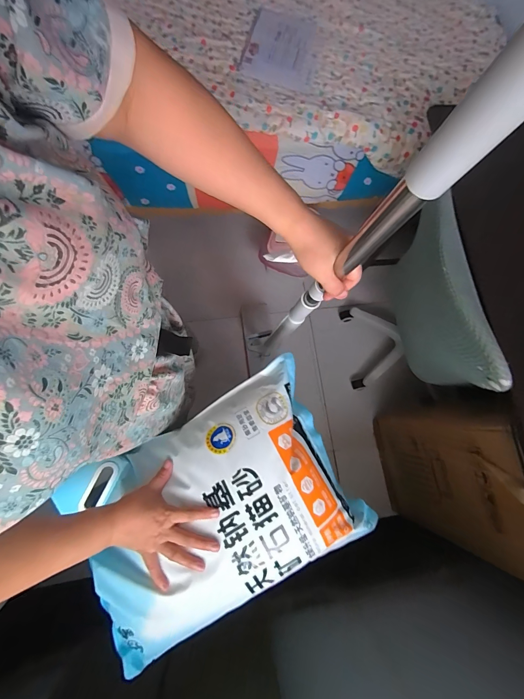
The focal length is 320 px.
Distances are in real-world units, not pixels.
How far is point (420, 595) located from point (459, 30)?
1902 millimetres

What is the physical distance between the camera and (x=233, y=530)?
0.489 meters

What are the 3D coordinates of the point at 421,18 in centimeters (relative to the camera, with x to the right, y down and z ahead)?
(56.4, -116.7, 108.4)

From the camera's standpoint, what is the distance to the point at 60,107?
23.2 cm

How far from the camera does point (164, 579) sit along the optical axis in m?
0.482

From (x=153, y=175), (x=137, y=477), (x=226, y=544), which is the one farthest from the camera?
(x=153, y=175)

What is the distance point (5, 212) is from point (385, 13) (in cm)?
150.1

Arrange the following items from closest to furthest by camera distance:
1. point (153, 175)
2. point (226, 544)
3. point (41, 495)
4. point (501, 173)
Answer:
point (41, 495), point (226, 544), point (153, 175), point (501, 173)

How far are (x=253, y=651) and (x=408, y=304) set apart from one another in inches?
51.58

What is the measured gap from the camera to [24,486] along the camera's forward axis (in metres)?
0.245

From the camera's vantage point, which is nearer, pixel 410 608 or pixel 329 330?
pixel 410 608

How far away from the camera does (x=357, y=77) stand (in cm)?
98.7

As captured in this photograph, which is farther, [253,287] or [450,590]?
[253,287]

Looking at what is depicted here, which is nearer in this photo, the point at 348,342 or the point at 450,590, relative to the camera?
the point at 450,590

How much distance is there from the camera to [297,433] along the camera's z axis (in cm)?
56.2

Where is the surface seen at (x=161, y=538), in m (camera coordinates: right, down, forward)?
(-0.147, 0.277, 0.477)

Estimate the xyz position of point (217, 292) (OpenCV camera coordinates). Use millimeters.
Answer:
(-224, -293, 1615)

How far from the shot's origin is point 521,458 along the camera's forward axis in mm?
650

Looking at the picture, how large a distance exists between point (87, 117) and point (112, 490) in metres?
0.529

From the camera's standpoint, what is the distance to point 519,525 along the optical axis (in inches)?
26.69

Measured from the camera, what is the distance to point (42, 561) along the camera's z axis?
1.253 ft

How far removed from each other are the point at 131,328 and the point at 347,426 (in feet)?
4.078

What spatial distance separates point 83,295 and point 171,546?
405 millimetres
